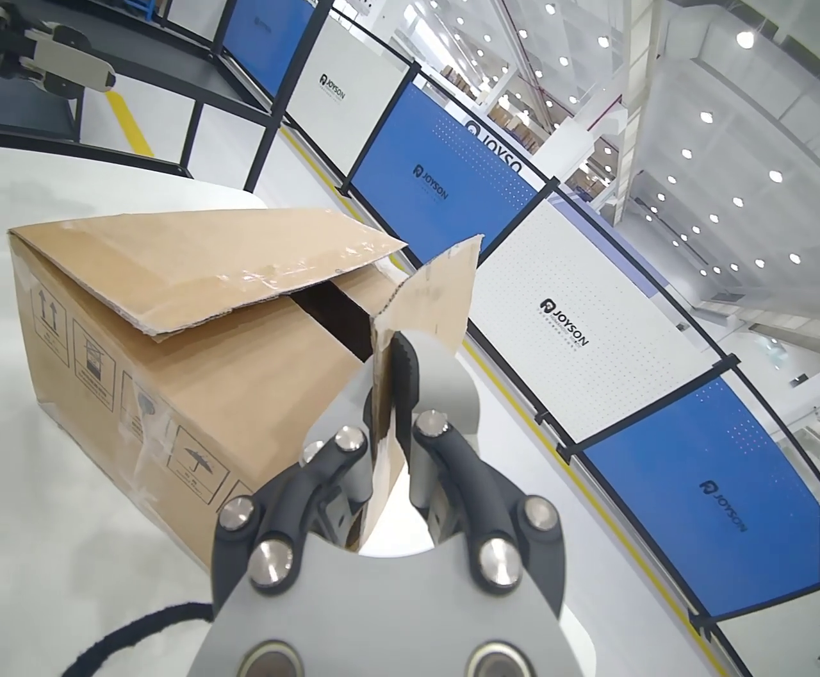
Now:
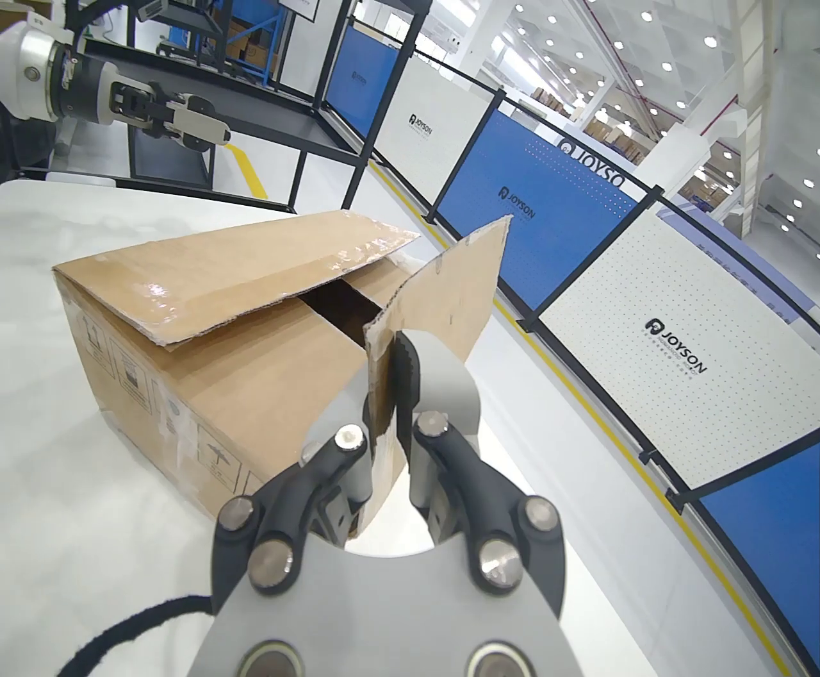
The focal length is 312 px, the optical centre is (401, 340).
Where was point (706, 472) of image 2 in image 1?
[588, 428]
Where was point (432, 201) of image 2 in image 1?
[345, 172]
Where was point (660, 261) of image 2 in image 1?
[554, 246]
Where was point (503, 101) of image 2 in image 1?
[418, 74]
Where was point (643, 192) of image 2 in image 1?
[541, 181]
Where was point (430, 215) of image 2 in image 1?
[344, 187]
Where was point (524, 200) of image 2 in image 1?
[437, 181]
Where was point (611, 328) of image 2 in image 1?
[512, 306]
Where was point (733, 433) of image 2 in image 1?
[606, 391]
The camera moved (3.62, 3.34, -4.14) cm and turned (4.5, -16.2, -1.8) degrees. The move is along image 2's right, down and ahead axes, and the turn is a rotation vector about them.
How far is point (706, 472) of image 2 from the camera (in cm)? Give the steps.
Match in image 1: (588, 428)
Lens distortion: too large to triangulate
Depth ≈ 168.3 cm
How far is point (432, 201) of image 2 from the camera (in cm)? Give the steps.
Match in image 1: (345, 172)
Lens distortion: small
Corrected for the turn = (345, 172) rotated by (-4.5, 16.2, 1.8) degrees = (439, 203)
Disparity in x = 439 − 432 = 7 px, too small to triangulate
Depth ≈ 300.4 cm
